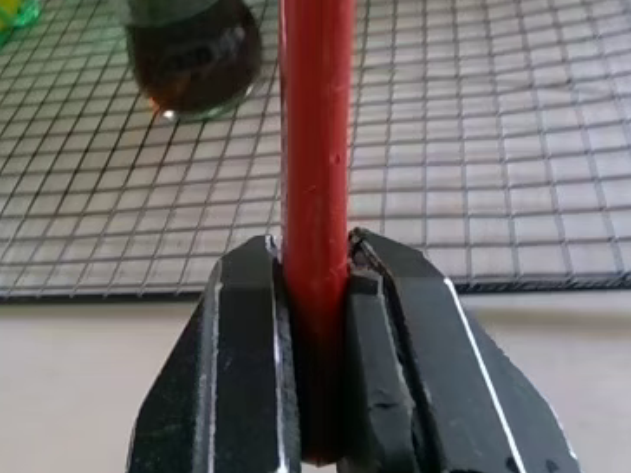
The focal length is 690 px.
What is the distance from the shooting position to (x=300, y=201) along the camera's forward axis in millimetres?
72

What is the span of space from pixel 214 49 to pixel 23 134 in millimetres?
101

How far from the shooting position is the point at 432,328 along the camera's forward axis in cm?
7.3

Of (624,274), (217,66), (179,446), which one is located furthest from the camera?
(217,66)

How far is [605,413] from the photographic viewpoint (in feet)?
0.55

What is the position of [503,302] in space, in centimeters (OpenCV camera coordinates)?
(5.0, 1.8, 19.3)

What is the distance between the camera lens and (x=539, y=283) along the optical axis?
19.4 centimetres

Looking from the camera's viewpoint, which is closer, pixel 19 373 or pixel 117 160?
pixel 19 373

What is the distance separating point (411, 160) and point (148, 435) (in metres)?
0.18

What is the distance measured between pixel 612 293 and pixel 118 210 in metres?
0.16

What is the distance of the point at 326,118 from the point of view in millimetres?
70

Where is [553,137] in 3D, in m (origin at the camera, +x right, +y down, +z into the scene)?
(0.077, -0.033, 0.232)

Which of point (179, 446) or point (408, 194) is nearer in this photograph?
point (179, 446)

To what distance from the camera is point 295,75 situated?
0.230 feet

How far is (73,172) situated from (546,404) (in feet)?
0.76

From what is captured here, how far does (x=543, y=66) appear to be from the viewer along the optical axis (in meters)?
0.26

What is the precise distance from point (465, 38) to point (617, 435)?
168 mm

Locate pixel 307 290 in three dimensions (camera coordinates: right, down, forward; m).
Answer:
(-0.001, 0.006, 0.076)

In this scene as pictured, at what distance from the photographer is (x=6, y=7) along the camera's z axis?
331 millimetres

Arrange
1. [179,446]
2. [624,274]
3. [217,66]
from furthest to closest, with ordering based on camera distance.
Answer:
[217,66] → [624,274] → [179,446]

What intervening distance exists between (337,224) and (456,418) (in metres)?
0.02

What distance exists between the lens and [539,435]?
65 mm

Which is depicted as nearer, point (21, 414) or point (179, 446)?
point (179, 446)
